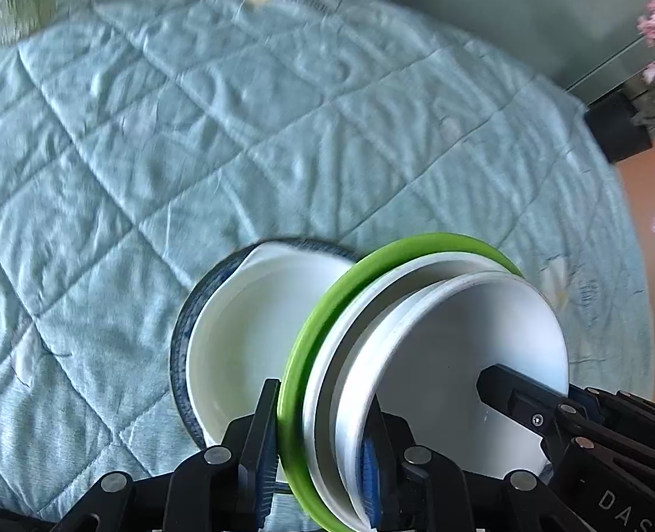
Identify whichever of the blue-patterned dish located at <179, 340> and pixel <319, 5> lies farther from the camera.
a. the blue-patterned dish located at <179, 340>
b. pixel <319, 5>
b. pixel <319, 5>

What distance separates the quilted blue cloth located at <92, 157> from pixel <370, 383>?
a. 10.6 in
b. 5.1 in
a. 10.6 in

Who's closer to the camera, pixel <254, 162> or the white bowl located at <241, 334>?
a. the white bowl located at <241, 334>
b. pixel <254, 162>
a. the white bowl located at <241, 334>

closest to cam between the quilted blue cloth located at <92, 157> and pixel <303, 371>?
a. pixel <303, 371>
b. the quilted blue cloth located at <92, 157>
a. pixel <303, 371>

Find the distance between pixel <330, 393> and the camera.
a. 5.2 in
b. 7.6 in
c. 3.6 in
c. 3.6 in

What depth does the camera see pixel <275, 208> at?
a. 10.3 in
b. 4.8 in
a. 10.3 in

